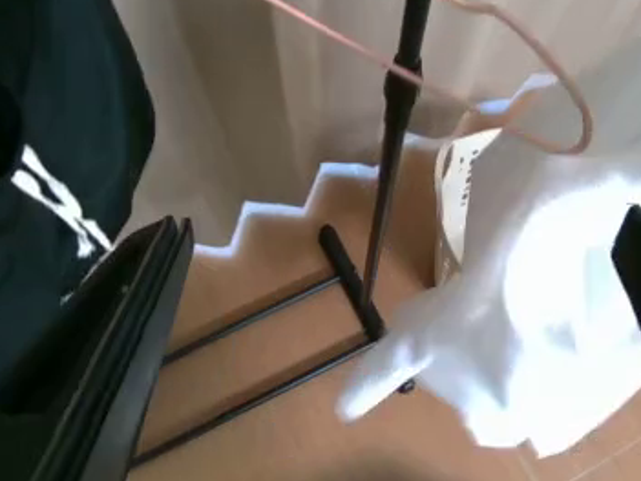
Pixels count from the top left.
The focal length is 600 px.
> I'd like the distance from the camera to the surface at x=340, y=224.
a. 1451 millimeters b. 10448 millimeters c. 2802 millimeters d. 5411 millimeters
a
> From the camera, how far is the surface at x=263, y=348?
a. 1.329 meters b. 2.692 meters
a
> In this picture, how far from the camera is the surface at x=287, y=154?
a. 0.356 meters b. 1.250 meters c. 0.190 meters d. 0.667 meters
b
